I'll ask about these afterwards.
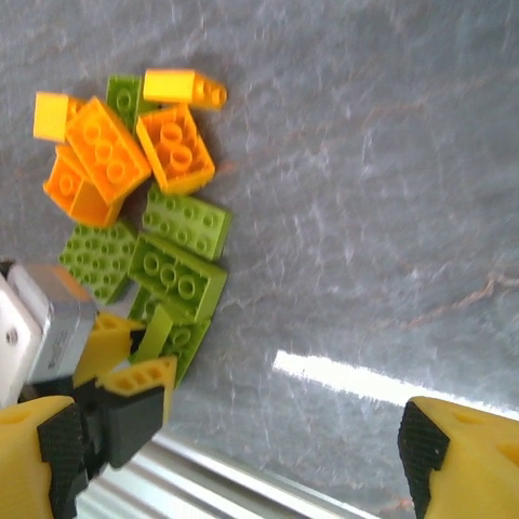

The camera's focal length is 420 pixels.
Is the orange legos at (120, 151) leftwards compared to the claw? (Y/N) Y
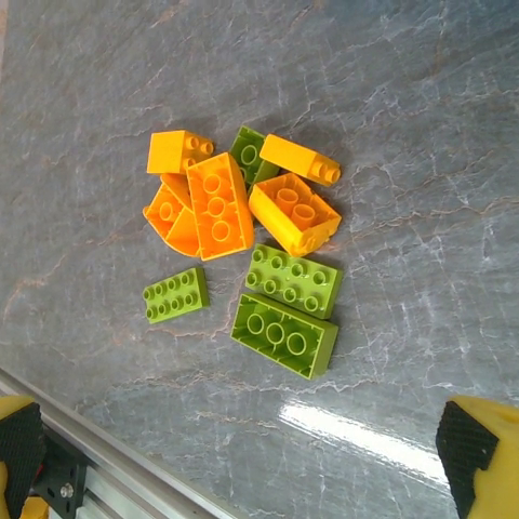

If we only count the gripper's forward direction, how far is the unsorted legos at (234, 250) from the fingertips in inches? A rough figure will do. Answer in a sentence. Only counting the approach direction, the unsorted legos at (234, 250) is forward of the fingertip plane by 6 in.
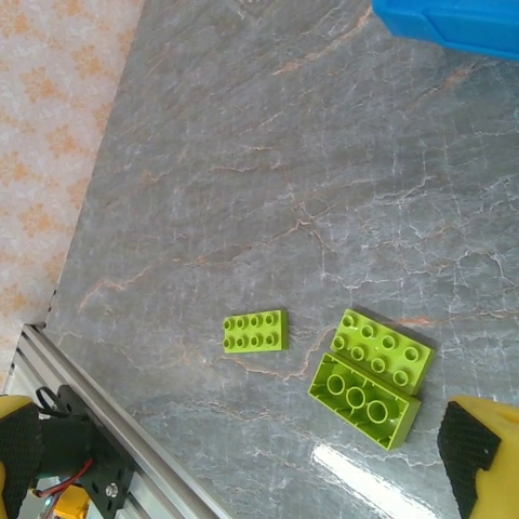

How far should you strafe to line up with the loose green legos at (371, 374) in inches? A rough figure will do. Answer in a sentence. For the fingers to line up with the loose green legos at (371, 374), the hand should shift 3 in to the right.
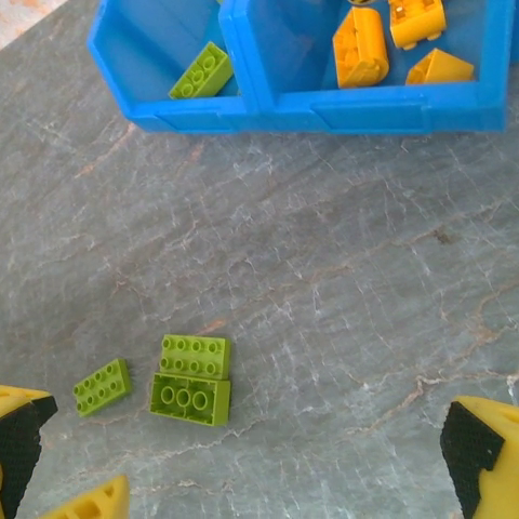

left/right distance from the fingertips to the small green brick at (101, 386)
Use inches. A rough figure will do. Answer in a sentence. For the fingers to line up with the small green brick at (101, 386), the hand should shift 5 in to the left.
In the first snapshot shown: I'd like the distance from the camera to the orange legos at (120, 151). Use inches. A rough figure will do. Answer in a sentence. The orange legos at (120, 151) lies at roughly 10 in from the camera.
